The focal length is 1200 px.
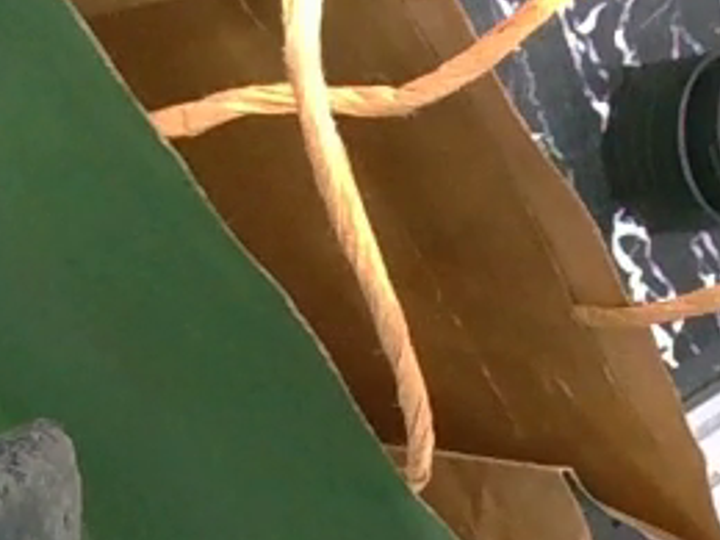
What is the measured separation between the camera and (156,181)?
180 millimetres

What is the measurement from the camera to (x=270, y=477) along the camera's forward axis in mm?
225

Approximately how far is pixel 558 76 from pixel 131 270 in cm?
41.2

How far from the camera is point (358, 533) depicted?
0.214 meters

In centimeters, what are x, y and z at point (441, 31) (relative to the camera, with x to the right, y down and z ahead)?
(1.4, -4.0, 20.4)

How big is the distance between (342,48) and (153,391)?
7.6cm

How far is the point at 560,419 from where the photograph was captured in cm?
24.4

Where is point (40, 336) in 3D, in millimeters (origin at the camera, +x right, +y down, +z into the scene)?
(-66, 14, 256)

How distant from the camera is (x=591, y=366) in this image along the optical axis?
0.234 meters

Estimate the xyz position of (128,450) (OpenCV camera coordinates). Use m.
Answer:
(-0.051, 0.040, 0.270)

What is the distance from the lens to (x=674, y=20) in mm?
634

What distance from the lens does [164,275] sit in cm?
19.9

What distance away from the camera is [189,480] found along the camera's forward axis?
257mm

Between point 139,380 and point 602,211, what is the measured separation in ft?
1.321

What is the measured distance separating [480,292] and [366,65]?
55mm

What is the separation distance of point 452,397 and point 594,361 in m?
0.037

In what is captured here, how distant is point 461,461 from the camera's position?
23.7 centimetres
